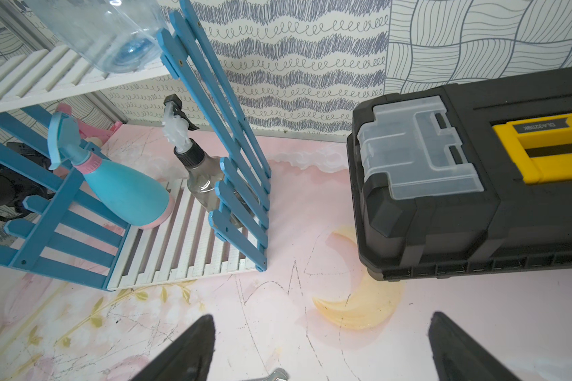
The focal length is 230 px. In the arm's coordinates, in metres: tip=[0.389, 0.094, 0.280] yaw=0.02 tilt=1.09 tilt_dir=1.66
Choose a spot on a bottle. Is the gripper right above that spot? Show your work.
Bottle: pixel (132, 194)
Where the gripper would land: (346, 357)
Offset right in the image: about -0.348 m
Offset up in the image: about 0.212 m
Image right, in the arm's axes = (cos(yaw), sin(yaw)) = (cos(0.02), sin(0.02)) = (1.000, 0.020)
Image up, in the arm's axes = (-sin(yaw), cos(yaw)) = (-0.020, 1.000)
Move = offset right * image right + offset up * image up = -0.348 * (1.000, 0.020) + 0.212 * (-0.020, 1.000) = (-0.352, 0.205) m
Goal = tip + move = (0.389, 0.094) + (-0.352, 0.205) = (0.037, 0.299) m
Length of the move = sqrt((-0.352)^2 + 0.205^2) = 0.407 m
Lined up (within 0.02 m)? 0.407 >= 0.02, so no
